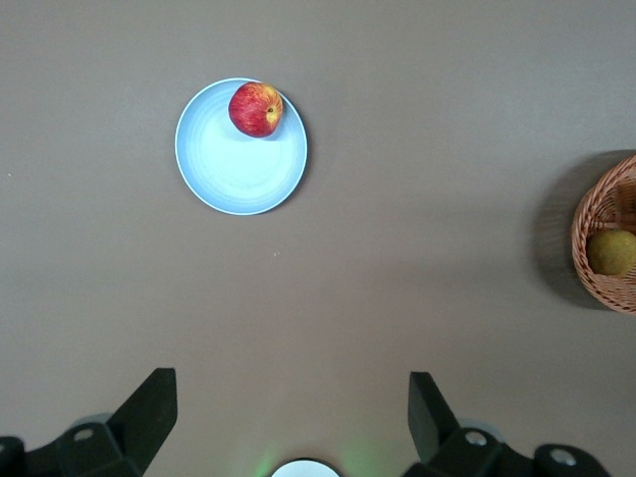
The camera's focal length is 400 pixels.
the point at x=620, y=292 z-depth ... 58.0 cm
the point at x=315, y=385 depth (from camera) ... 68.7 cm
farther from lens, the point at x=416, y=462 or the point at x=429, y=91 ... The point at x=416, y=462
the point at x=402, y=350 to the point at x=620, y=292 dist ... 33.6 cm
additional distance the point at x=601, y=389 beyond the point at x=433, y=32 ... 9.5 cm
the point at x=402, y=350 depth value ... 66.5 cm
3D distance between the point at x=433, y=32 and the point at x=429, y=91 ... 8.0 cm
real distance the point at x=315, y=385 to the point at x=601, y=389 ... 48.7 cm
